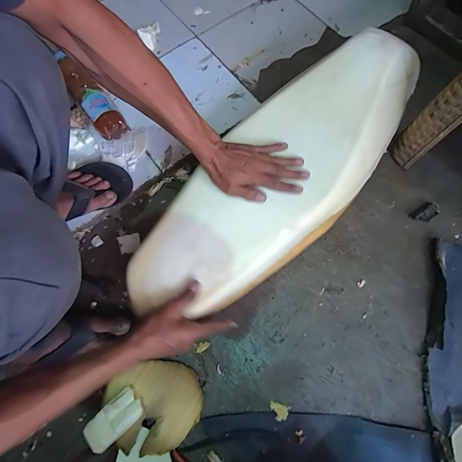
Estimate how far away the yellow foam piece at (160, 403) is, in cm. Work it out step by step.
Edge pixels: (102, 403), (203, 403)
Physical size ≈ 17.3 cm
Size in the image = 203 − 102 = 101 px
Focal length ≈ 280 px
Distance from the camera = focal length × physical size ÷ size in the image = 280 × 17.3 ÷ 101 = 48.0 cm
